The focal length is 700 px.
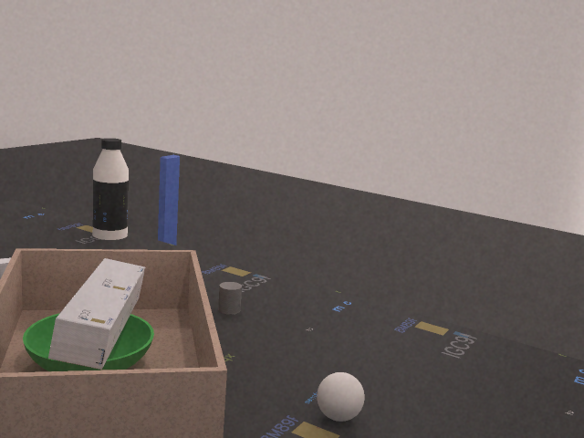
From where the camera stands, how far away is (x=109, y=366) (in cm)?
63.2

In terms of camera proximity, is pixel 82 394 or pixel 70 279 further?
pixel 70 279

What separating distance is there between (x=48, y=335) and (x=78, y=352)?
12.6 centimetres

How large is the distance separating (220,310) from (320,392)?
0.834 ft

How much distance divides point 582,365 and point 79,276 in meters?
0.577

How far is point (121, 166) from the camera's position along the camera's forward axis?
3.496 feet

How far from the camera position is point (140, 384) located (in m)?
0.535

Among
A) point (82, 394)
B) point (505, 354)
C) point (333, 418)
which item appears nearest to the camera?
point (82, 394)

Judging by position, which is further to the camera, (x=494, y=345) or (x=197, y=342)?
(x=494, y=345)

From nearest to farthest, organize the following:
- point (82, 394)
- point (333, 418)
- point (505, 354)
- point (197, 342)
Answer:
point (82, 394) → point (333, 418) → point (197, 342) → point (505, 354)

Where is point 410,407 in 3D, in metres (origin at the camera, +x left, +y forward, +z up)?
(-0.112, 0.663, -0.179)

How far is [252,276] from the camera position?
0.974 meters

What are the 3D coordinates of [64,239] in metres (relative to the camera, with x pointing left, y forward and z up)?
(0.347, 1.066, -0.031)

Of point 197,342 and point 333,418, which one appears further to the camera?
point 197,342

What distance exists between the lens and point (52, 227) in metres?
1.119

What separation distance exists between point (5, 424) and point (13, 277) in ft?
0.791

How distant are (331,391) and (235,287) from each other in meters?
0.259

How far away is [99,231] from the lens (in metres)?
1.079

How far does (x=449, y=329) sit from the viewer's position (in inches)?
33.46

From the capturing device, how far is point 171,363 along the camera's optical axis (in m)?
0.703

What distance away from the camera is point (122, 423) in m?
0.540

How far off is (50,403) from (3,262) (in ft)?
1.350

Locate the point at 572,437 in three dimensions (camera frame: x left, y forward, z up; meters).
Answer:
(-0.255, 0.635, -0.198)
